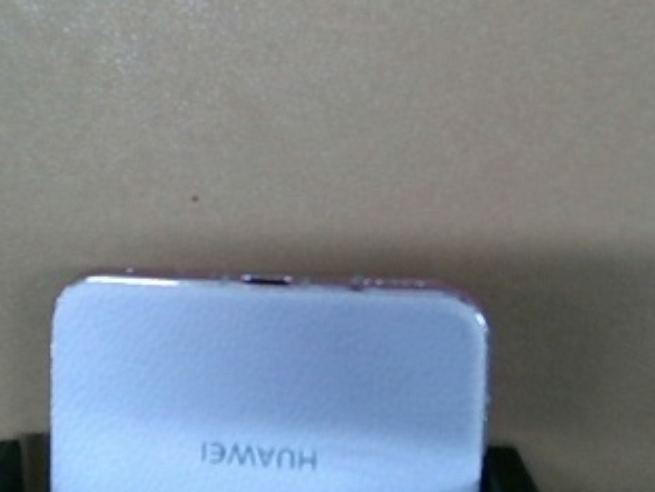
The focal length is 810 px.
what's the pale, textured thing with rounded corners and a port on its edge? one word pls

Phone

So how far away from us is the spot at (x=607, y=394) in this picture? Measure in inches. Leave out the unit.

6.1

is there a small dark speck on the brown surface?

Yes, there's one.

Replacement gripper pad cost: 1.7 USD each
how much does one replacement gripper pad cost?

One replacement gripper pad costs 1.7 USD.

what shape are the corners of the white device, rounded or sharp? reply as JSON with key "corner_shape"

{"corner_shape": "rounded"}

